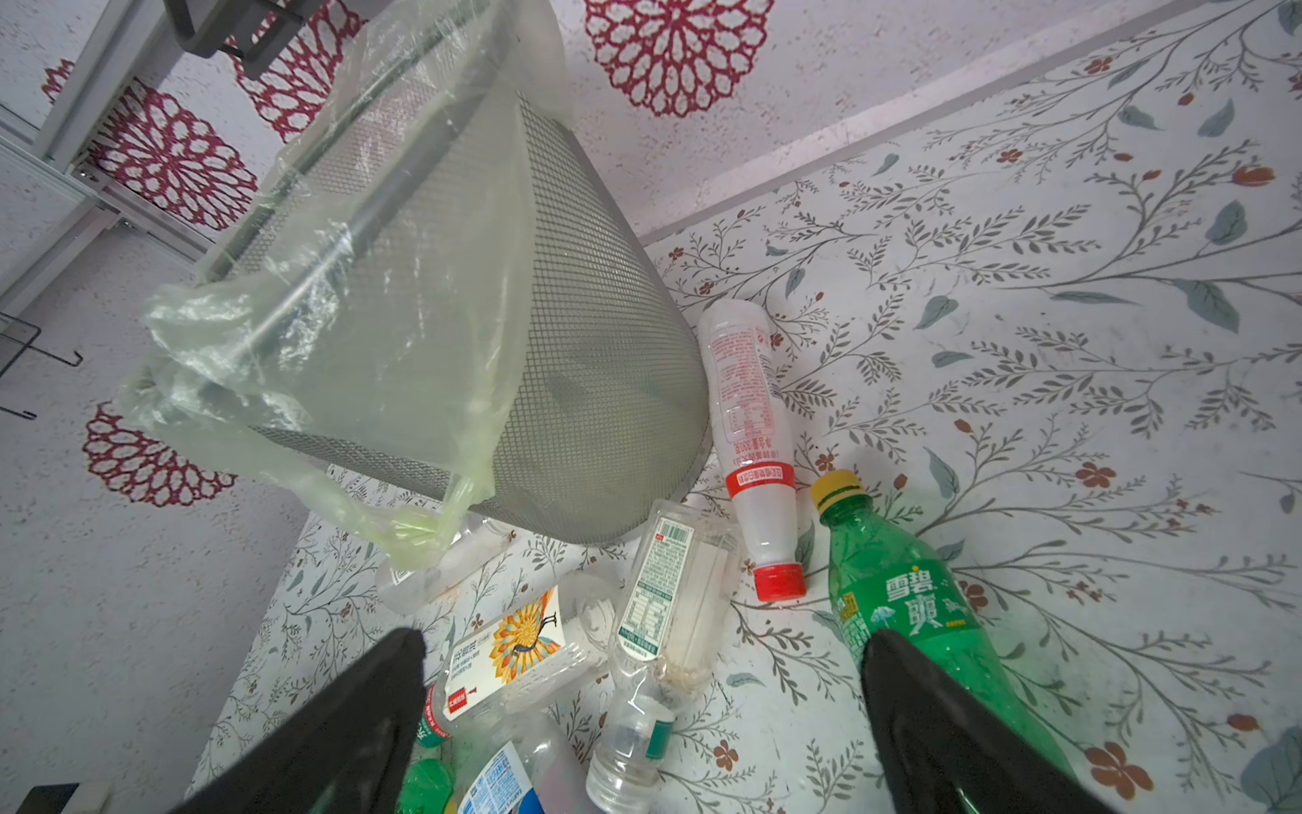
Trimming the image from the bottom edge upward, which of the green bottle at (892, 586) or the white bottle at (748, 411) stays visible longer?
the white bottle
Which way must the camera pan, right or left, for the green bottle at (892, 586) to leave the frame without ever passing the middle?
left
